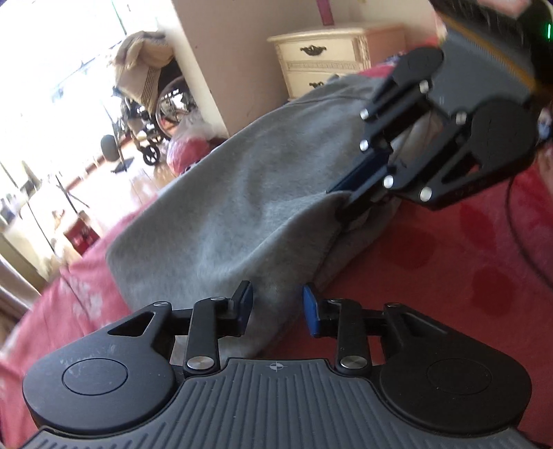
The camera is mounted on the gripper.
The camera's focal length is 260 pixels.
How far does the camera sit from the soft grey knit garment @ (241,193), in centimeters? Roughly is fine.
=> 26 centimeters
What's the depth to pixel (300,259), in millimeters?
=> 169 millimeters
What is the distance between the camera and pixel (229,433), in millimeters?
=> 36 millimeters
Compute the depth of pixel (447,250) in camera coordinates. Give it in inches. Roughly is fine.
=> 7 inches
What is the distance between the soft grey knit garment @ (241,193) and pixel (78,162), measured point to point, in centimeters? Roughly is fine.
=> 292 centimeters
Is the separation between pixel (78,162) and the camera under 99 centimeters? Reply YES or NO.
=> NO
